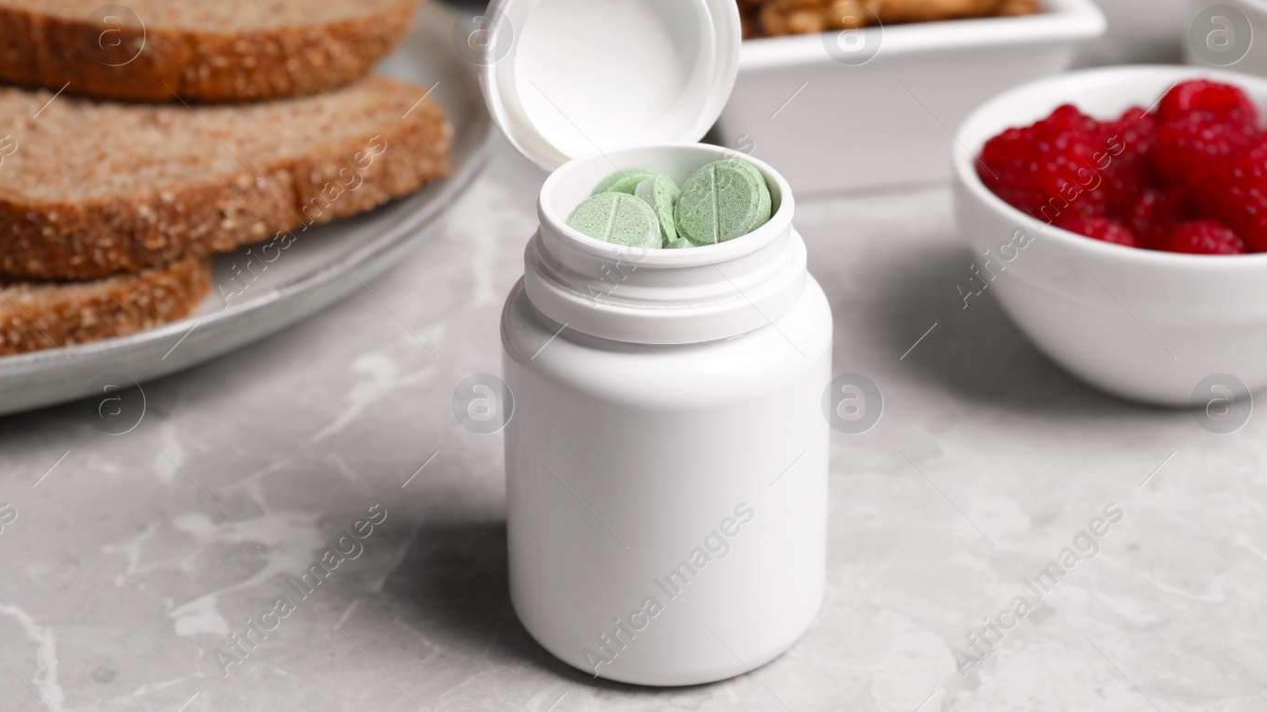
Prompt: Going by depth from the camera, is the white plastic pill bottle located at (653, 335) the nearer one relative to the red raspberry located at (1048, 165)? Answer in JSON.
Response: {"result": true}

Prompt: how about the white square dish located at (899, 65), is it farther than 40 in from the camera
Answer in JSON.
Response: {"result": false}

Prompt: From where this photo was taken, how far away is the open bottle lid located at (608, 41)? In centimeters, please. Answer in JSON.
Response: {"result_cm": 32.2}

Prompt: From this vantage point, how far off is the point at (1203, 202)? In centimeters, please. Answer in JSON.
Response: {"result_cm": 35.0}

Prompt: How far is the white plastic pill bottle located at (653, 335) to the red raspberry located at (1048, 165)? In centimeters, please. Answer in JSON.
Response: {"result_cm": 8.9}

